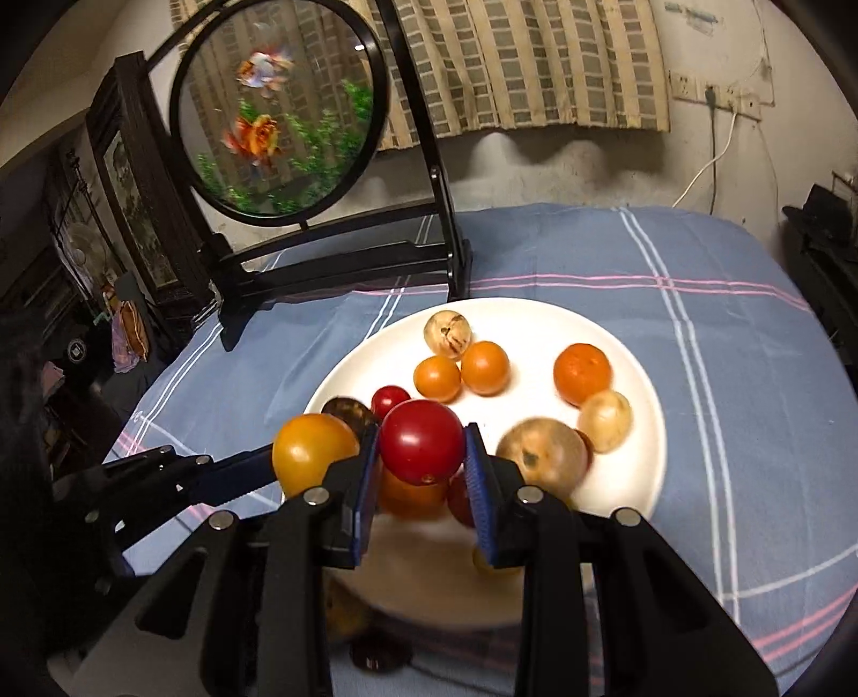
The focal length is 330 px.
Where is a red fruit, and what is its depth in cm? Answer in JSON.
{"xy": [421, 436], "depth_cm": 10.4}
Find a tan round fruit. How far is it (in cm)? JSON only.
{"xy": [549, 453], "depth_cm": 13.6}
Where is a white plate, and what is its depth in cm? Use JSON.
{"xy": [418, 575], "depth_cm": 16.1}
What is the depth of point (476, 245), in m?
0.418
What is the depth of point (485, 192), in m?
0.903
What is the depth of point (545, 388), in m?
0.237
